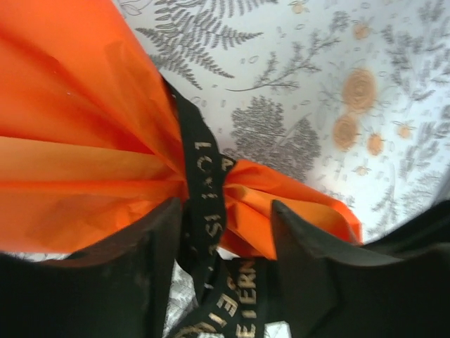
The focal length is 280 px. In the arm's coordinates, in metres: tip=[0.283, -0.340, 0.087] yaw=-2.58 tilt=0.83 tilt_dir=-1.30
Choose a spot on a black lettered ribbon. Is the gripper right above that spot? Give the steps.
Black lettered ribbon: pixel (205, 184)
Going straight down, the gripper lands at: (218, 200)
Offset right in the image ~ -0.007 m
Offset up in the image ~ 0.009 m
Image right, in the arm's axes = (cos(yaw), sin(yaw)) = (cos(-2.58), sin(-2.58)) = (-0.846, -0.533)
Image up, in the arm's axes = (-sin(yaw), cos(yaw)) = (0.533, -0.846)
Move = offset right * image right + offset up * image up = -0.007 * (-0.846, -0.533) + 0.009 * (0.533, -0.846) = (0.011, -0.004) m
Goal = tip + move = (0.283, -0.340) + (0.011, -0.004) = (0.294, -0.344) m
Distance to move = sqrt(0.011**2 + (-0.004)**2) = 0.012 m
Lined up (within 0.02 m)? 0.012 < 0.02, so yes
